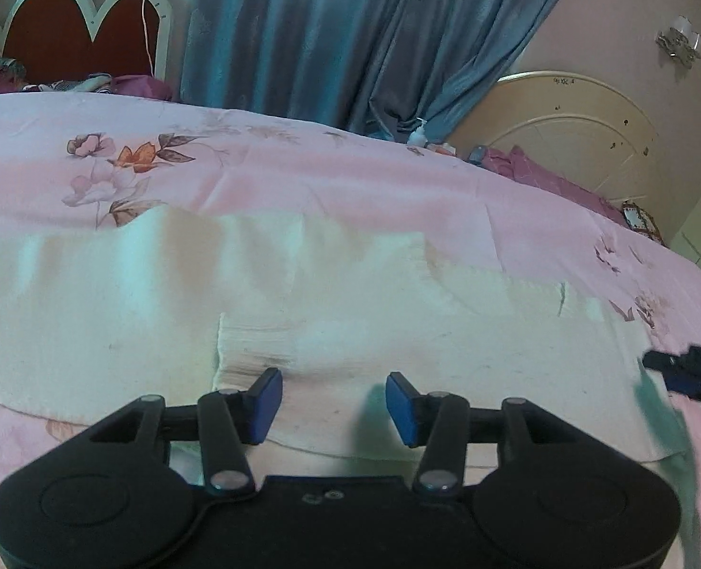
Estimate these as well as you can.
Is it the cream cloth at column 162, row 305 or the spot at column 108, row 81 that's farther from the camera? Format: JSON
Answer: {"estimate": "spot at column 108, row 81"}
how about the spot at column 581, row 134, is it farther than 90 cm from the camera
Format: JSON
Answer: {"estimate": true}
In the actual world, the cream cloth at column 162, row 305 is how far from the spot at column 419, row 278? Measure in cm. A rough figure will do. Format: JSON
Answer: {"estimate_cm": 16}
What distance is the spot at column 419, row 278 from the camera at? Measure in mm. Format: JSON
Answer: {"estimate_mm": 238}
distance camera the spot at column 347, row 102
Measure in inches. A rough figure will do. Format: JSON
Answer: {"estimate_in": 50}
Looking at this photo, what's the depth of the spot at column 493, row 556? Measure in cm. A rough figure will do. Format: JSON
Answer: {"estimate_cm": 4}
